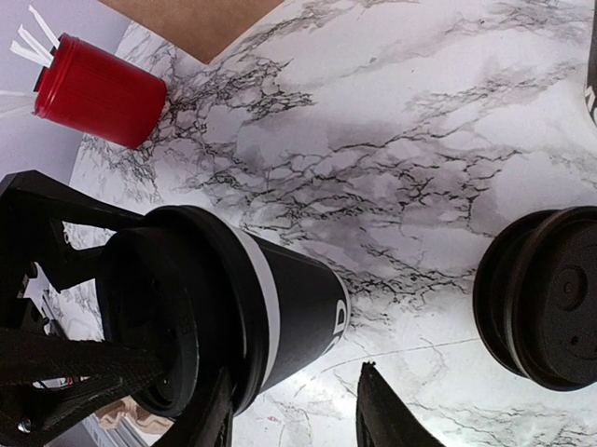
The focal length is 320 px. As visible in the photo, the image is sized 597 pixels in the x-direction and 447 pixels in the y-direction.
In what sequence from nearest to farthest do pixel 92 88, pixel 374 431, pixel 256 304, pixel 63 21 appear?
pixel 374 431 → pixel 256 304 → pixel 92 88 → pixel 63 21

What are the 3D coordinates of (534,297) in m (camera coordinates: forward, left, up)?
(0.104, -0.100, -0.032)

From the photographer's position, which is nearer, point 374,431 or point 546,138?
point 374,431

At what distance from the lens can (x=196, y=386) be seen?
0.084m

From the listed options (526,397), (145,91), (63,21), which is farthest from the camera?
(63,21)

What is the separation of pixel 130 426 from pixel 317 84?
430mm

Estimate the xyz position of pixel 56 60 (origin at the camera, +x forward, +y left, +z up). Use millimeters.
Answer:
(245, 245, 167)

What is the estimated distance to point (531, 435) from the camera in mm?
114

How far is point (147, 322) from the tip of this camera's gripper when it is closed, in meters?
0.054

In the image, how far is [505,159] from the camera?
0.154m

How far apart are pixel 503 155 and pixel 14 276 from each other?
270 mm

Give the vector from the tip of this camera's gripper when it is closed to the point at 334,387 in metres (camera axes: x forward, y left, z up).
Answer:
(0.093, -0.027, -0.055)

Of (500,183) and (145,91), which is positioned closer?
(500,183)

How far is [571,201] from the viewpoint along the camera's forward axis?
129mm

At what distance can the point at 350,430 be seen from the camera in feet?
0.570

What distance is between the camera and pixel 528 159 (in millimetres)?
146

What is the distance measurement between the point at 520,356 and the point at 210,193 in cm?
25.9

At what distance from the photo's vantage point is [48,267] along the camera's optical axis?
13.7cm

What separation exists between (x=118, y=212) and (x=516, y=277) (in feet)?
0.581

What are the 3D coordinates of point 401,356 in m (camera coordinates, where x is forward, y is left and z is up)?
(0.169, -0.064, -0.079)

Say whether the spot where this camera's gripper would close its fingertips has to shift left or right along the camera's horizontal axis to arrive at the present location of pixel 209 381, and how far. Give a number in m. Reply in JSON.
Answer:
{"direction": "left", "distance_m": 0.025}

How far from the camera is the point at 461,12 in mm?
178

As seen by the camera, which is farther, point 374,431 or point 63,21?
point 63,21

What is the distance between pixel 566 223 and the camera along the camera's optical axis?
0.348 feet

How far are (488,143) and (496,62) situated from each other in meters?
0.060

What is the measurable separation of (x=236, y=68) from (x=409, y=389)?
313 millimetres

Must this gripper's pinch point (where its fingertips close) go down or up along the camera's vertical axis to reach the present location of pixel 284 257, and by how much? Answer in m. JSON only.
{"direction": "up", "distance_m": 0.037}
